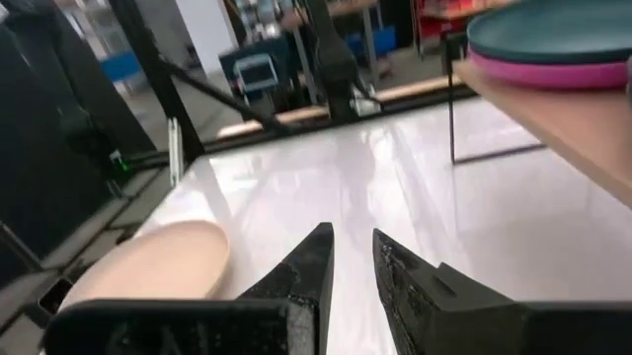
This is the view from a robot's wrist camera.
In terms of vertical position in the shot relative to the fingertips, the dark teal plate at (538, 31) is further up.
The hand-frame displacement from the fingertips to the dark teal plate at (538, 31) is 8.4 inches right, 3.3 inches up and 10.2 inches forward.
